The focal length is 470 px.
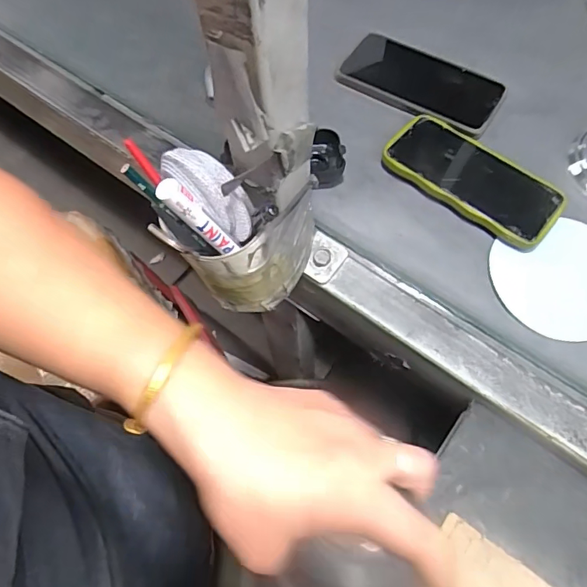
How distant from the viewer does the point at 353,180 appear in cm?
46.2

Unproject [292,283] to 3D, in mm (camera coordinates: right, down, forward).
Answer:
(-1, -9, 411)

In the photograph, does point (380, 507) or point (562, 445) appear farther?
point (562, 445)

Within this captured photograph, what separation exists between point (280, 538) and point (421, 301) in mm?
246

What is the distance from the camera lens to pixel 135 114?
1.673 feet

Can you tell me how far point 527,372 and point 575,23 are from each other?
1.716ft

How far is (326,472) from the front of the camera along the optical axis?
0.681 ft

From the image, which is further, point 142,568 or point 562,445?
point 142,568

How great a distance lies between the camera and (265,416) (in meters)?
0.221

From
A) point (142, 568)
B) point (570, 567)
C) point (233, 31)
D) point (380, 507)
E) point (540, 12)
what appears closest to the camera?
point (380, 507)

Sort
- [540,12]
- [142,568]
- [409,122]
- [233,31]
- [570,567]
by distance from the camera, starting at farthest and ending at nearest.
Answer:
[540,12] > [409,122] > [142,568] > [570,567] > [233,31]

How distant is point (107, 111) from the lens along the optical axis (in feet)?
1.669

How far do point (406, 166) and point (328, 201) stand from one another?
0.079m

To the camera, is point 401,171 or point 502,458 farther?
point 401,171

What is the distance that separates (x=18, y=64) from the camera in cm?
55.1

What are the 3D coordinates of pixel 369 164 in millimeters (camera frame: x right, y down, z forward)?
(75, -128, 469)

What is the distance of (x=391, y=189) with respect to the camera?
45.2 centimetres

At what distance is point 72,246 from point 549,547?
374 mm

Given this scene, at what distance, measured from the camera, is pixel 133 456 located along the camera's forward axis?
0.429 metres

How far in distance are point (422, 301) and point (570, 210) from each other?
0.167 meters

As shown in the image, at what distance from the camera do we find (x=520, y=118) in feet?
1.614

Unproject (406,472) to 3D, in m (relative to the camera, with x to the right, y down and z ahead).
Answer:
(0.055, 0.087, 0.229)

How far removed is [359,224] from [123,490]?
12.09 inches
